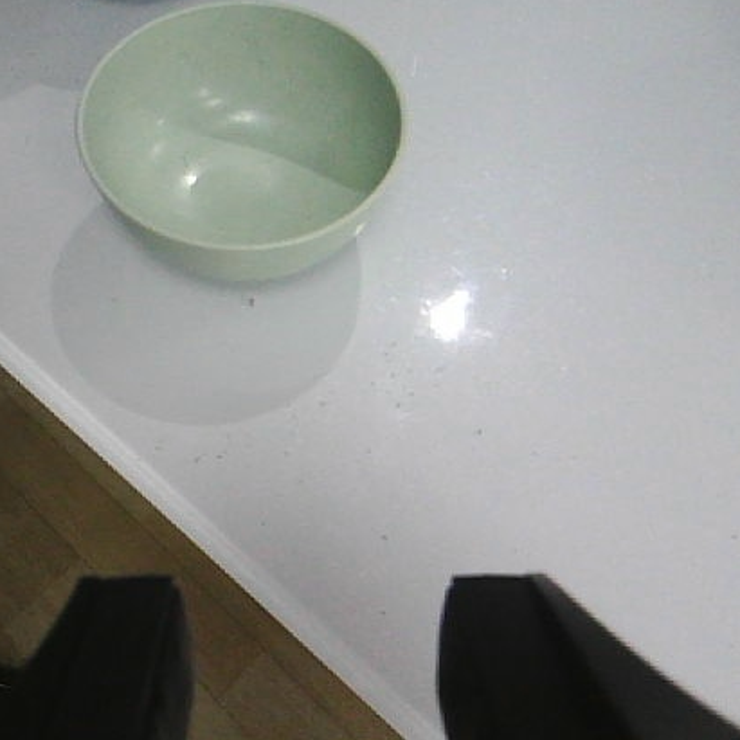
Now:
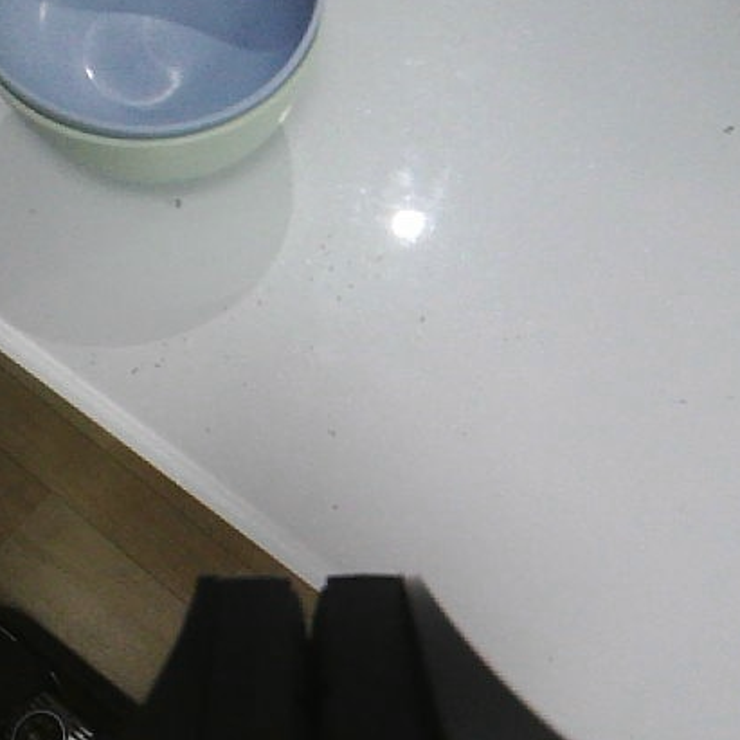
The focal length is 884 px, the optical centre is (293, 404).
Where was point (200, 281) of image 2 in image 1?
[266, 378]
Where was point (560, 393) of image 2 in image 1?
[611, 517]
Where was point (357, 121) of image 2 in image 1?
[426, 238]
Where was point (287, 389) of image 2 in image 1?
[342, 490]
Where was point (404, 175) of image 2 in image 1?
[466, 294]
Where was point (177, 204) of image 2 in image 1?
[250, 302]
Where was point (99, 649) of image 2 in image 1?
hidden
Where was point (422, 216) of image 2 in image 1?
[482, 334]
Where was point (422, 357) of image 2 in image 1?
[476, 469]
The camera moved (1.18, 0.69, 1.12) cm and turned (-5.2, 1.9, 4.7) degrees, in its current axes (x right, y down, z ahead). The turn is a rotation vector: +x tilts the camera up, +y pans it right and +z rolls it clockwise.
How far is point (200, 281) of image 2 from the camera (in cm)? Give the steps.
Same point in image 1: (266, 378)
Lens distortion: small
Corrected for the turn = (266, 378) rotated by (5.2, -1.9, -4.7) degrees = (231, 301)
Shift in x = 231 - 200 = 31 px
Pixels from centre = 231 - 293 = -62 px
Depth = (focal length · move right - pixels from centre · move ahead) / shift = (884 · 1.18 - (-62) · 1.12) / 31 = (1043.12 - (-69.44)) / 31 = 1112.56 / 31 = 35.9 cm
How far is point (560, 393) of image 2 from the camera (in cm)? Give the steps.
Same point in image 1: (611, 517)
Lens distortion: small
Corrected for the turn = (611, 517) rotated by (5.2, -1.9, -4.7) degrees = (581, 411)
Shift in x = 581 - 560 = 21 px
Pixels from centre = 581 - 293 = 288 px
Depth = (focal length · move right - pixels from centre · move ahead) / shift = (884 · 1.18 - 288 · 1.12) / 21 = (1043.12 - 322.56) / 21 = 720.56 / 21 = 34.3 cm
